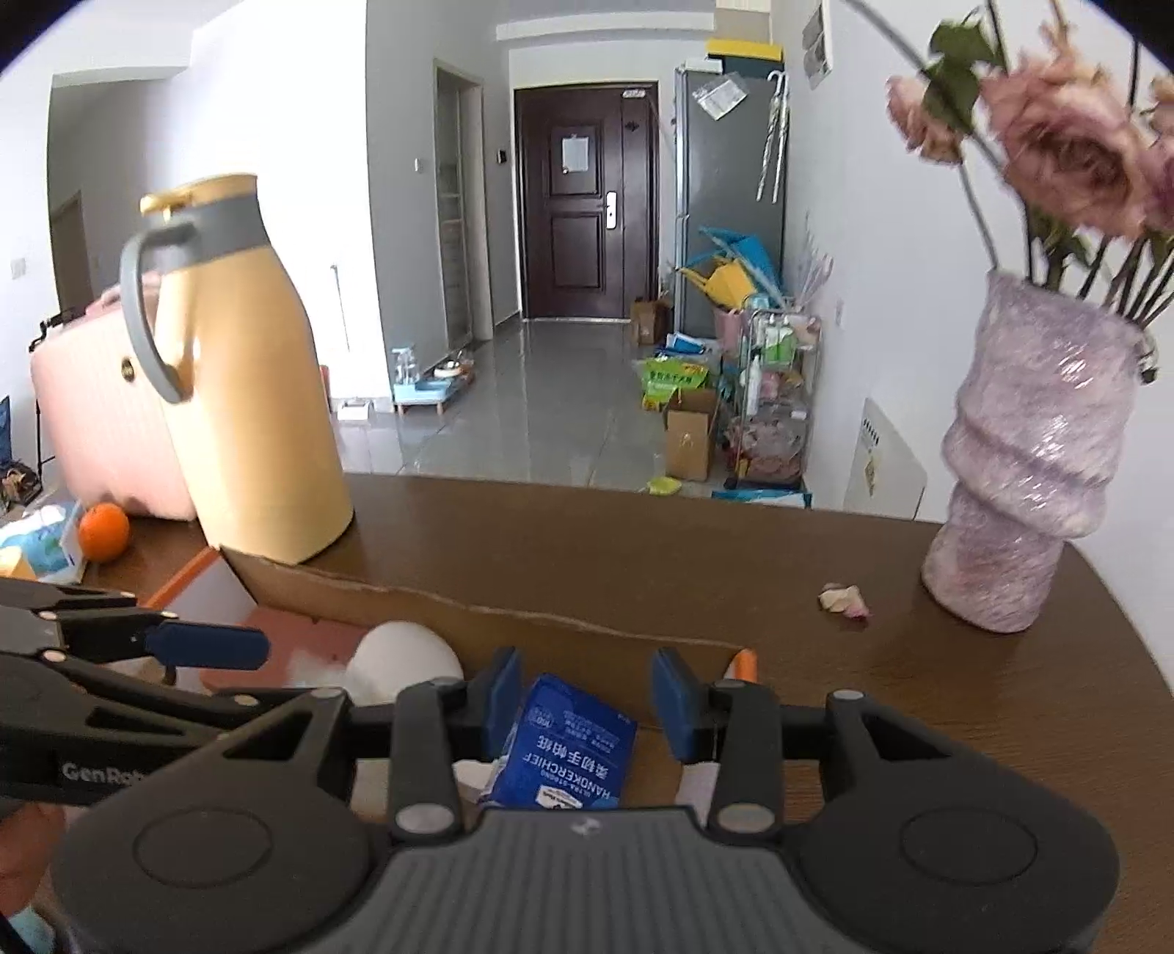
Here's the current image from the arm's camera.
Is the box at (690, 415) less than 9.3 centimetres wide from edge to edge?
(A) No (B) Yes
(A)

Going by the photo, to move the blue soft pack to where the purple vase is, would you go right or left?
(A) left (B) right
(B)

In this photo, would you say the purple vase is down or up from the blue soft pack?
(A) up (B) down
(A)

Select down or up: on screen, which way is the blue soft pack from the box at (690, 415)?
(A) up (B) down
(B)

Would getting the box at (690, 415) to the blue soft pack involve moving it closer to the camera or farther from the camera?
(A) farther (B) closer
(B)

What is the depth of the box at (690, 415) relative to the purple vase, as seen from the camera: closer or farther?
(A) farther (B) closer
(A)

